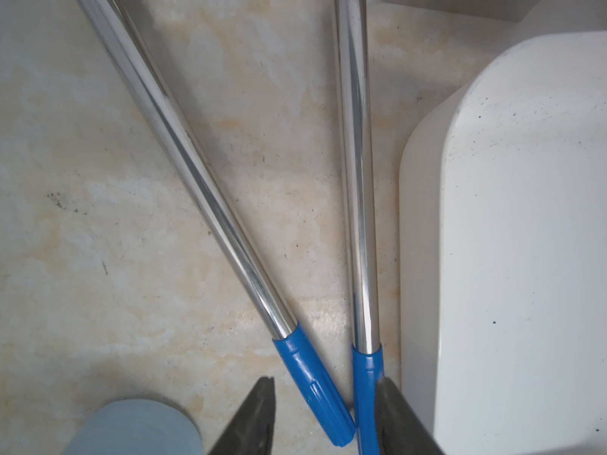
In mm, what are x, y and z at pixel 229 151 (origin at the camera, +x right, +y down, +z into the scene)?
(-52, -51, 187)

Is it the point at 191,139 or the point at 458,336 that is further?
the point at 458,336

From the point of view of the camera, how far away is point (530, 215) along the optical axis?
0.199 meters

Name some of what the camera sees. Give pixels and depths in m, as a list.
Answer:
- storage box (535, 237): 0.203 m

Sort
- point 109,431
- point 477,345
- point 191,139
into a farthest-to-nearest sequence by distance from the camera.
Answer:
point 477,345 → point 109,431 → point 191,139

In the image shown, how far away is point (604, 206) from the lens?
200mm

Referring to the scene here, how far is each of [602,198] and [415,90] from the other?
0.178m

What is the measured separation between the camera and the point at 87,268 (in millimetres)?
197

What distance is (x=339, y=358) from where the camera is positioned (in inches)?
8.69

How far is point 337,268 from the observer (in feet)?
0.678

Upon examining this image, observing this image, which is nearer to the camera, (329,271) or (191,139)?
(191,139)

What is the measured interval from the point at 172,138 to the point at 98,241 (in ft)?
0.324

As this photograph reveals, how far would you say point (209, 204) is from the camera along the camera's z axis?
0.555 ft

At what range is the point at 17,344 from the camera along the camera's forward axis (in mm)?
204

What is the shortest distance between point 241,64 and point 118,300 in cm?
18.9

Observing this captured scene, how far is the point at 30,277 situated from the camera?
195mm

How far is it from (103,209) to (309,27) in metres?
0.188

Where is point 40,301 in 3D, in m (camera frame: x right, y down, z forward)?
(-0.198, 0.053, 0.199)
